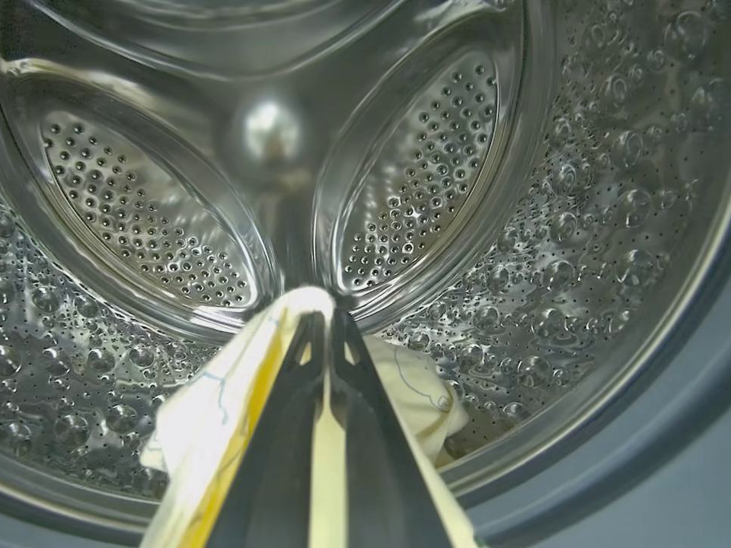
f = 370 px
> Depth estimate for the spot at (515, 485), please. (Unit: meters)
0.183 m.
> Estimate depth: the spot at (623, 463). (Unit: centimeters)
15.5 cm.
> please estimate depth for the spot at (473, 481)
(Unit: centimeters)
19.7 cm.
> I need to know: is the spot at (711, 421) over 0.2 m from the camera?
No.
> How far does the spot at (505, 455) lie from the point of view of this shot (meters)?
0.195 m.
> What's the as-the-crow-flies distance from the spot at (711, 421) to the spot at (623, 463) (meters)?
0.037 m.
